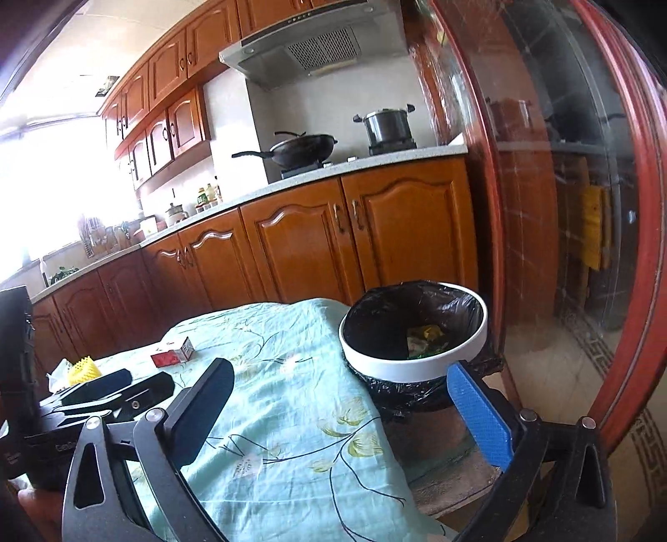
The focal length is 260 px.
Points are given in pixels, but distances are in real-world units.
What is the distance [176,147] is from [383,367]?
173.3 centimetres

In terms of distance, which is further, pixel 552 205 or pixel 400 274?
pixel 400 274

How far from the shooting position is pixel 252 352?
39.3cm

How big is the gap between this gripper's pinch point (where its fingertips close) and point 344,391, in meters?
0.155

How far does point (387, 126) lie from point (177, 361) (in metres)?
1.089

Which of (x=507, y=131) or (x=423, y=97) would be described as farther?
(x=423, y=97)

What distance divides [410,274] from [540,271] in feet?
1.729

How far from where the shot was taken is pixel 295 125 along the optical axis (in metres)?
1.284

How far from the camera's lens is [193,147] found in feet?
3.976

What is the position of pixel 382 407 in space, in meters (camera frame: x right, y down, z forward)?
(0.046, 0.128, 0.246)

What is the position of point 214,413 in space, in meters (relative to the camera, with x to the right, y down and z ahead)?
(-0.050, 0.051, 0.085)

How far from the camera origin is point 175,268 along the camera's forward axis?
1.223 meters

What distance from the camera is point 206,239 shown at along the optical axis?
3.586 feet

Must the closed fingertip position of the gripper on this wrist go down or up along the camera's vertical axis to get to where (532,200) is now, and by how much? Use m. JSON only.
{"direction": "up", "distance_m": 0.220}

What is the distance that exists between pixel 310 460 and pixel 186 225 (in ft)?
4.101

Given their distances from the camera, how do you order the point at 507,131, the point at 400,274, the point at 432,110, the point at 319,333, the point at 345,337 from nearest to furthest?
the point at 345,337
the point at 319,333
the point at 507,131
the point at 400,274
the point at 432,110

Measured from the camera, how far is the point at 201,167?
4.998 ft

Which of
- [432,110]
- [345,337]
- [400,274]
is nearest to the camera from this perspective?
[345,337]

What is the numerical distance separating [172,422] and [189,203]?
2020 mm

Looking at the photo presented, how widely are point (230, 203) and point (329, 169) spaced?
45.4 centimetres

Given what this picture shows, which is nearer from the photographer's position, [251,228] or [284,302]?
[251,228]

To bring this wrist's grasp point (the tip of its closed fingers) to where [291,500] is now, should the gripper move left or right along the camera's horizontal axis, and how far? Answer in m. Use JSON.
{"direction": "left", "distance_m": 0.039}

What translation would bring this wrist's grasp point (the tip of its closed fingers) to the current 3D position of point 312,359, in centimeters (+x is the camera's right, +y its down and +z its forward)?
(-3.6, 6.2, 20.6)

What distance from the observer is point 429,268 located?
902 millimetres

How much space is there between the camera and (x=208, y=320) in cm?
72.7

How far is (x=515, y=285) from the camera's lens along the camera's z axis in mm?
611

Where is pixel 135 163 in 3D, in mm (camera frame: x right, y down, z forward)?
(-1557, -939, 1335)
